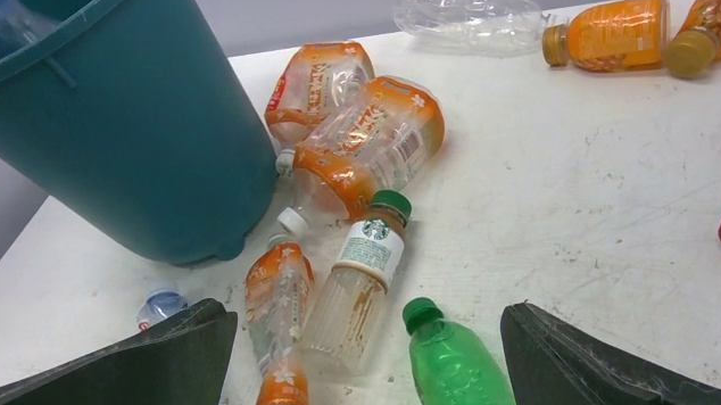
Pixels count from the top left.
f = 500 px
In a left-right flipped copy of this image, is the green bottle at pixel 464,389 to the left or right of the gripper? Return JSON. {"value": "left"}
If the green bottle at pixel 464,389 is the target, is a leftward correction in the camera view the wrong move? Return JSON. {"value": "yes"}
